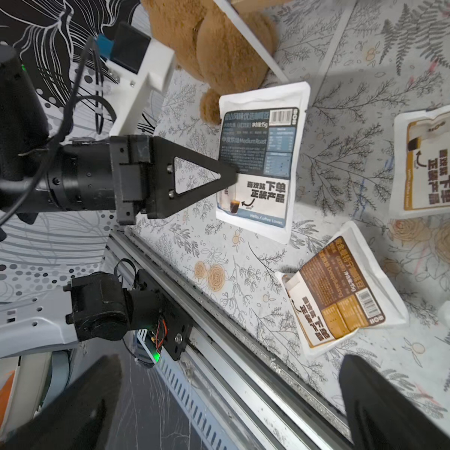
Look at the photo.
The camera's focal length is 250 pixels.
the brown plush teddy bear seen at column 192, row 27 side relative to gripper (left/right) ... left
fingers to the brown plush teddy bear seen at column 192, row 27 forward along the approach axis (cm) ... 40.4
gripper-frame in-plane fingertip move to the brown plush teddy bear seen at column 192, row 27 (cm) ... 6.1 to the left, then 16.8 up
